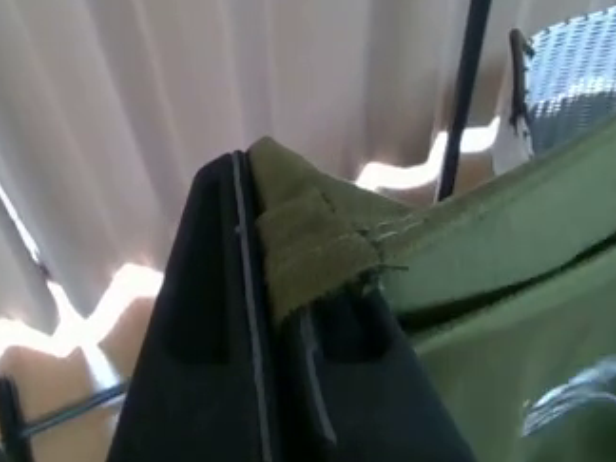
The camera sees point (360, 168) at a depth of 117.9cm.
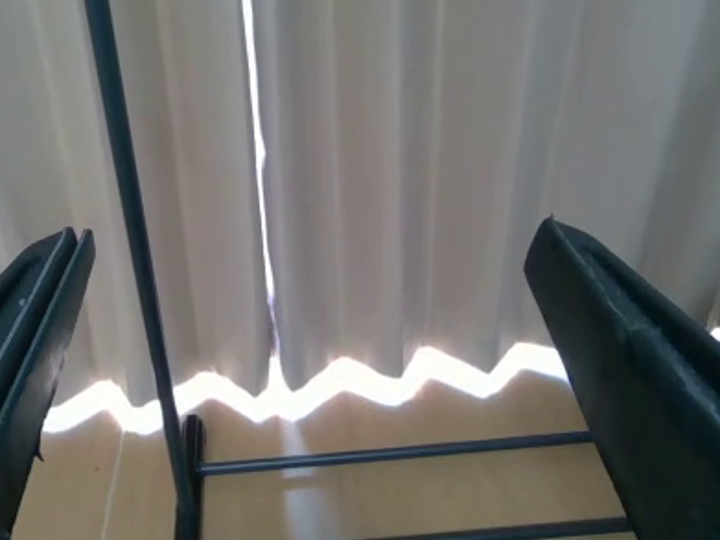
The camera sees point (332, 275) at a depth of 101.4cm.
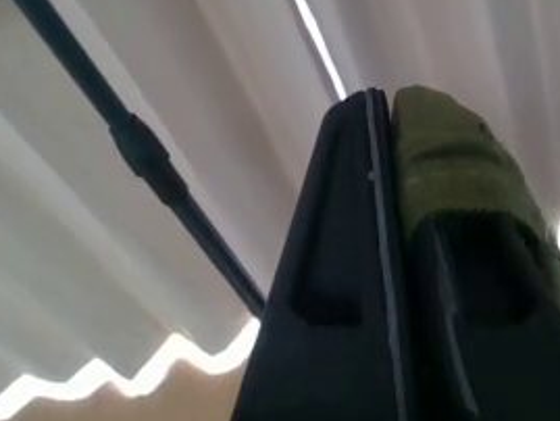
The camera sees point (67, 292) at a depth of 126.2cm.
